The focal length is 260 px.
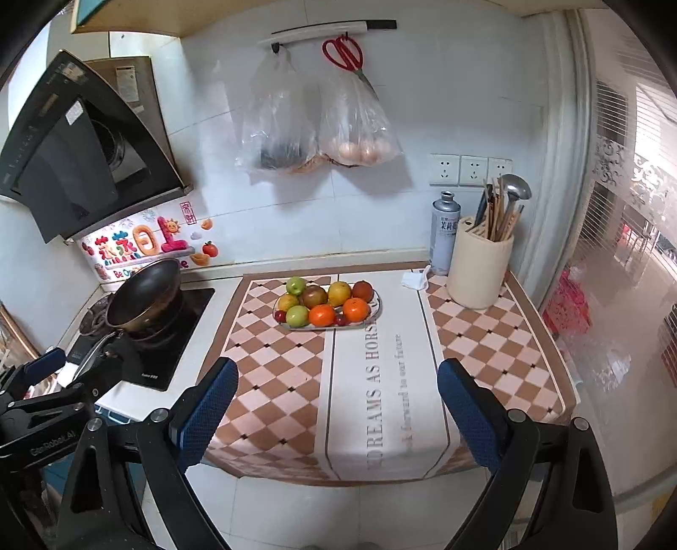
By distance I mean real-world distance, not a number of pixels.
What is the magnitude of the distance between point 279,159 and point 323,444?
23.24 inches

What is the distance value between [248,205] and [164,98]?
1.459 feet

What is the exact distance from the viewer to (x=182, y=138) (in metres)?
0.560

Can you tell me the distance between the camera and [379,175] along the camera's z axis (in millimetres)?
645

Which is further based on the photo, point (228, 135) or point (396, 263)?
point (396, 263)

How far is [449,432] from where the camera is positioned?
1.311ft

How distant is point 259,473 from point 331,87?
971 millimetres

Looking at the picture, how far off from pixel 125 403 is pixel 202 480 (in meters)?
0.807

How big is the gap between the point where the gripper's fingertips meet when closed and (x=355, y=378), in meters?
0.426

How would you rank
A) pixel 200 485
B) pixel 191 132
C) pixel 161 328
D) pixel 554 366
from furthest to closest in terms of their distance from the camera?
pixel 200 485
pixel 161 328
pixel 191 132
pixel 554 366

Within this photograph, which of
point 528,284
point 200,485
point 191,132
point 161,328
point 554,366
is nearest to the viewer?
point 554,366

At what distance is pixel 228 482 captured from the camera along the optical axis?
0.935 m

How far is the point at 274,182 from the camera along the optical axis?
2.187ft

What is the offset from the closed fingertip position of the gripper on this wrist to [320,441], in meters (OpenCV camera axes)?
(-0.030, 0.249, 0.296)

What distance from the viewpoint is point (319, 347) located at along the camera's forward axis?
599 millimetres

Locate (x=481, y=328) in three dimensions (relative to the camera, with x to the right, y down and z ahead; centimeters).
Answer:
(35.9, 10.1, 57.1)

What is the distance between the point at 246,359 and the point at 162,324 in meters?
0.289

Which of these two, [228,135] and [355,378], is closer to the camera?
[355,378]

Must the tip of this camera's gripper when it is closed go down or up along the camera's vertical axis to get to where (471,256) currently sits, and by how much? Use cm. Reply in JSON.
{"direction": "up", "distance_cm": 10.9}

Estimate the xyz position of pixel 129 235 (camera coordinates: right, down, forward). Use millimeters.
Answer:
(-807, -203, 768)

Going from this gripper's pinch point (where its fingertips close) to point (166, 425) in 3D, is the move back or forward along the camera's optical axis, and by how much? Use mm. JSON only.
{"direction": "back", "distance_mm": 61}

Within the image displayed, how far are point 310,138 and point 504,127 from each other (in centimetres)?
53.0

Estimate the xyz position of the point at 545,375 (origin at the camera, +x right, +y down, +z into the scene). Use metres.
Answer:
(0.477, 0.201, 0.430)

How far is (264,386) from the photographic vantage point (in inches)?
20.93

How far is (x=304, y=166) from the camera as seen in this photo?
0.586 meters

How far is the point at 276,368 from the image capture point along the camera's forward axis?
0.566 meters
